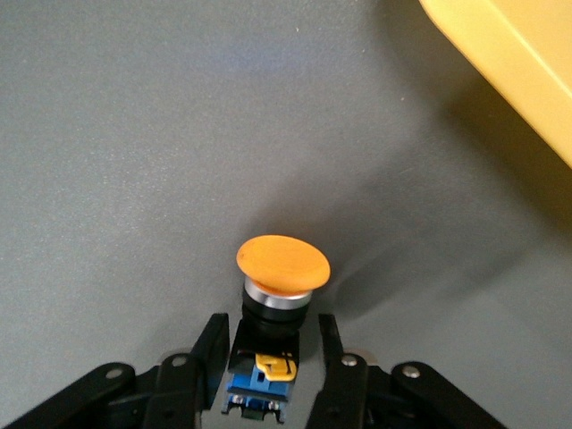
Which lies at a shorter distance from the camera: the yellow button at (284, 264) or the yellow tray?
=> The yellow tray
